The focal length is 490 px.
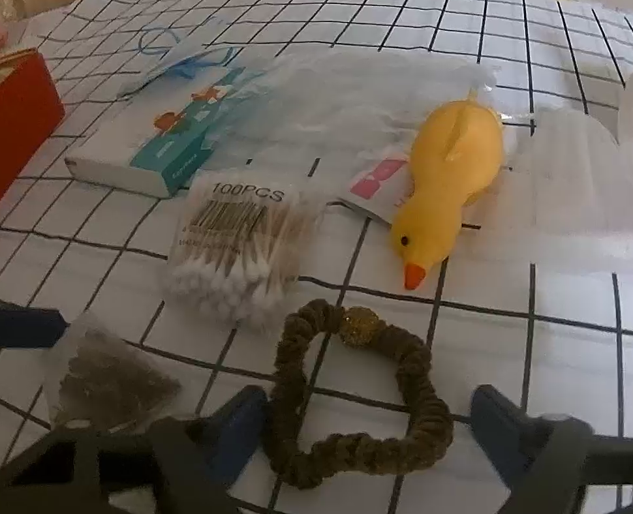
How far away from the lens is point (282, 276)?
188 mm

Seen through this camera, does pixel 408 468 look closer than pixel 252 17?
Yes

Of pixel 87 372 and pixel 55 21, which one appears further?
pixel 55 21

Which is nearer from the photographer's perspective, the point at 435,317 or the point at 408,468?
the point at 408,468

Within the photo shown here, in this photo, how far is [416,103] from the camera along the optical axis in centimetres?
28.2

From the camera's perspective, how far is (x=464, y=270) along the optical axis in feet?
0.636

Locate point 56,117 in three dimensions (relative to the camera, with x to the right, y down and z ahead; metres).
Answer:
(-0.210, -0.113, 0.338)

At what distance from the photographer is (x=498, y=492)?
13.3 cm

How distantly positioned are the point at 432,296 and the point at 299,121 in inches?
5.70

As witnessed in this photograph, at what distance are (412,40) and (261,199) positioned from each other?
0.229 meters

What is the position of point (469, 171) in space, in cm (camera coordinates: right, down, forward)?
(6.5, -3.8, 20.1)

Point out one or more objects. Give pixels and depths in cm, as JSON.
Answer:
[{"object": "yellow plush duck", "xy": [448, 184], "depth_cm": 20.0}, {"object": "brown scrunchie", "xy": [363, 455], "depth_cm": 13.1}]

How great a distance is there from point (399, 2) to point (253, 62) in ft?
0.553

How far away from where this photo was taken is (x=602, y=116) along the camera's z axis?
0.265 meters

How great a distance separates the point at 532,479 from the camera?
0.065 m

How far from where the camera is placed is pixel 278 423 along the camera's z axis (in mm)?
150

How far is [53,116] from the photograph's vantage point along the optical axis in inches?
13.20

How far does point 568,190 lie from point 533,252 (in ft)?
0.107
